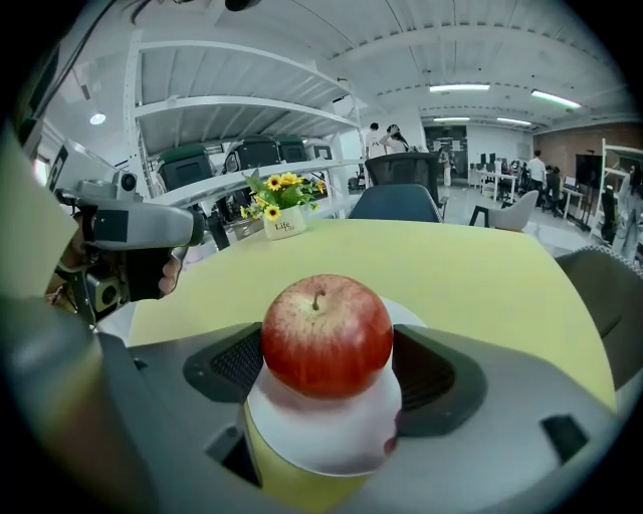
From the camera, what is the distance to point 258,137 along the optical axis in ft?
2.486

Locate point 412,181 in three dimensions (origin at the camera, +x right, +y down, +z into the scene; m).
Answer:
(0.565, -0.464, 0.856)

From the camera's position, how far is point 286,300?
0.078 metres

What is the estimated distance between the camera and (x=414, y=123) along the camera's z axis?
354.2cm

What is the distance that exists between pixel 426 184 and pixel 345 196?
1.249 metres

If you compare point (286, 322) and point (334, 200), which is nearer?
point (286, 322)

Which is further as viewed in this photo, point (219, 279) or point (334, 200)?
point (334, 200)

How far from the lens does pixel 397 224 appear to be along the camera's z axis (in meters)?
0.355

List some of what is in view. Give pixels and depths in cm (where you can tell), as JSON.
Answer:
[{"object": "small white plate", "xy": [322, 447]}, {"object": "red apple", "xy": [327, 336], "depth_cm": 6.0}]

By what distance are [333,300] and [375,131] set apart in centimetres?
455.7

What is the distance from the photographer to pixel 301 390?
59mm

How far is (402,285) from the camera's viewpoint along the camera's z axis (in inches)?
7.10

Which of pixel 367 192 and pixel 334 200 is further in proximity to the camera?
pixel 334 200

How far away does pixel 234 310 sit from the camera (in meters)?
0.196

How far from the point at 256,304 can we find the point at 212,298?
10.9 cm

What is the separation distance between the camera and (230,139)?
3.238 feet

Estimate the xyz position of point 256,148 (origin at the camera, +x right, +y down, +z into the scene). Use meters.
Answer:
(-0.407, -0.617, 0.746)

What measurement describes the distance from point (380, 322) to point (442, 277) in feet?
0.548
